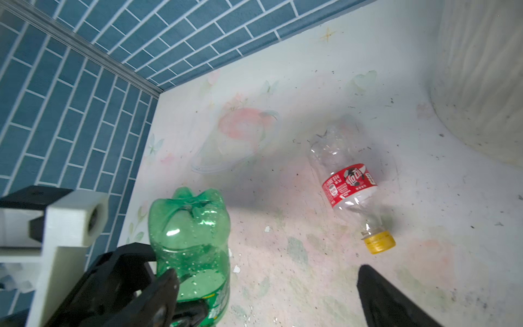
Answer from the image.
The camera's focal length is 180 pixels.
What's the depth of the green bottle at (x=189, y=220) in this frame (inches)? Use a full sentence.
As far as I can tell, the green bottle at (x=189, y=220) is 5.3 in from the camera.
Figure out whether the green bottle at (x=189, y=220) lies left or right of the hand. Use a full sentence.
The green bottle at (x=189, y=220) lies to the gripper's left.
